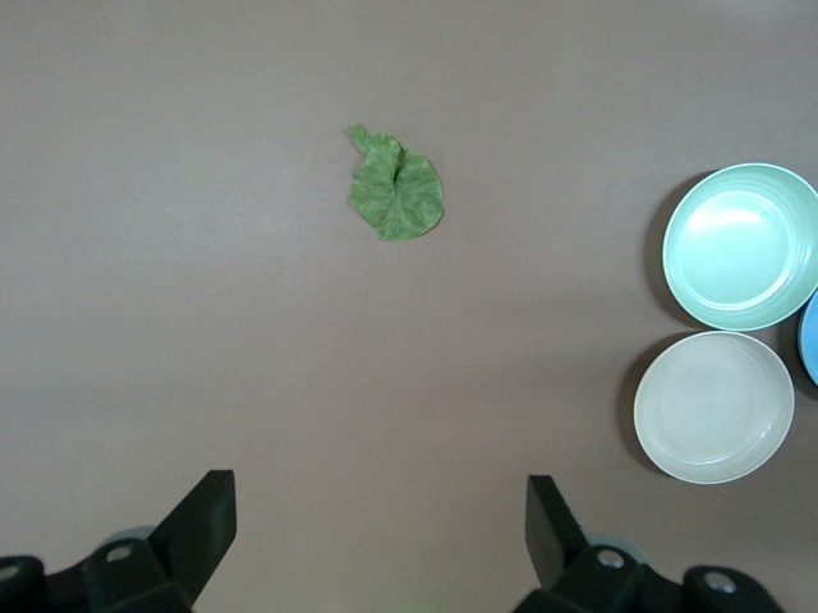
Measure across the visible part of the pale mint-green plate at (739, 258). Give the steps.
Physical size: about 19.6 cm
Edge pixels: (740, 165), (740, 330)
Size in pixels = 330 - 165 = 165 px
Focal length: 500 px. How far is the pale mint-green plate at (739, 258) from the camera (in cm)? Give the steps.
Distance = focal length * physical size / size in pixels = 500 * 19.6 / 165 = 59.4 cm
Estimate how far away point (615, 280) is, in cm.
61.5
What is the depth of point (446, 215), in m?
0.606
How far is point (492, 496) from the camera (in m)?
0.655
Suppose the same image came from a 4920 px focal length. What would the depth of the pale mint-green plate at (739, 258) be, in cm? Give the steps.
Distance = focal length * physical size / size in pixels = 4920 * 19.6 / 165 = 584.4 cm
